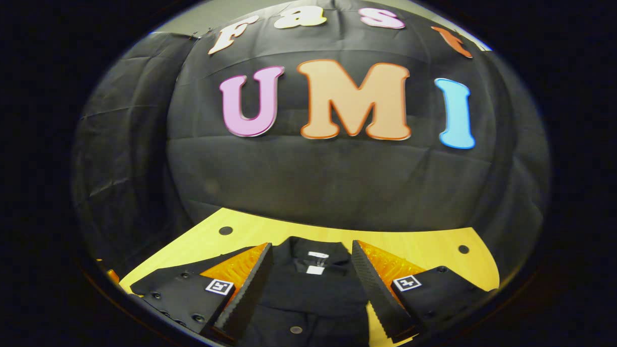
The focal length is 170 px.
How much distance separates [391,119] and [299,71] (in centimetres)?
34.2

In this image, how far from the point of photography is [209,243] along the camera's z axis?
1.322 ft

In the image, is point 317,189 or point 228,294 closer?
point 228,294

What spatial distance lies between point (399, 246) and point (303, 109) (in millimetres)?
563

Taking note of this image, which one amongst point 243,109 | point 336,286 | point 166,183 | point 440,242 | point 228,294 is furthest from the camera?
point 166,183

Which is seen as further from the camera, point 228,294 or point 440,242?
point 440,242

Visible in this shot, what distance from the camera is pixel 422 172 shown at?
17.67 inches

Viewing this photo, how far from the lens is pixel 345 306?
195mm

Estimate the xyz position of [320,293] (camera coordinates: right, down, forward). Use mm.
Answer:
(24, 254, 232)

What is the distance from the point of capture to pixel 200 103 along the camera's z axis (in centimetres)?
57.1

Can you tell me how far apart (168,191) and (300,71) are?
3.139 ft

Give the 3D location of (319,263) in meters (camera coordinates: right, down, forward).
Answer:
(0.028, 0.251, 0.354)

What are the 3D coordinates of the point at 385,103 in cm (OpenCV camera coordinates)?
(23.4, -25.0, 43.0)

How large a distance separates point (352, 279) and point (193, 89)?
1017 mm

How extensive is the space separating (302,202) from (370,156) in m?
0.293

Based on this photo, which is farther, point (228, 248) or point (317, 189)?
point (317, 189)

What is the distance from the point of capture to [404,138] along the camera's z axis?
1.459 feet

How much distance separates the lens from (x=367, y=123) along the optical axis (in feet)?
1.515

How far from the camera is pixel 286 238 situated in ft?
1.547

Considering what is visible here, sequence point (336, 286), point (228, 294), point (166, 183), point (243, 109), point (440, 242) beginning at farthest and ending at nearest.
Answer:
1. point (166, 183)
2. point (243, 109)
3. point (440, 242)
4. point (336, 286)
5. point (228, 294)

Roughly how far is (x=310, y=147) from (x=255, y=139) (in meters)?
0.204

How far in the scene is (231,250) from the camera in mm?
391

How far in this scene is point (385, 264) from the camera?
92 millimetres
